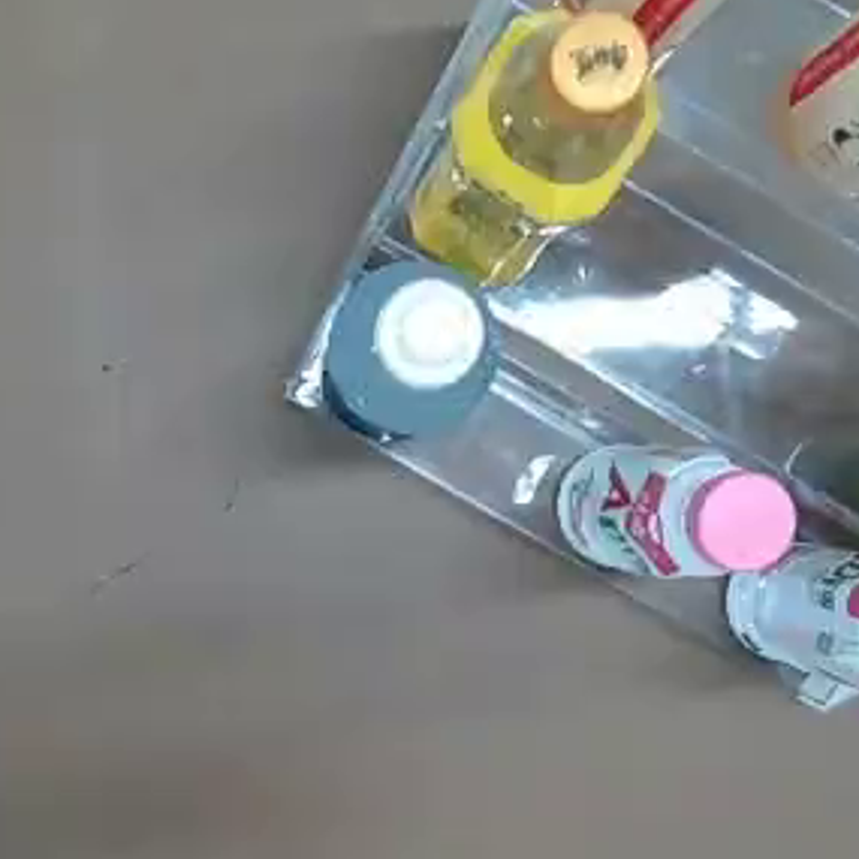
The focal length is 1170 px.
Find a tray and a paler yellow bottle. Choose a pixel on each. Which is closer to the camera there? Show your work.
Tray: pixel (688, 320), depth ≈ 57.9 cm
Paler yellow bottle: pixel (544, 131), depth ≈ 35.6 cm
Depths: 35.6 < 57.9
Closer to the camera: paler yellow bottle
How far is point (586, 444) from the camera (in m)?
0.640
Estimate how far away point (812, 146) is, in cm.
41.9
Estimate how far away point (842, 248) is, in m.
0.566
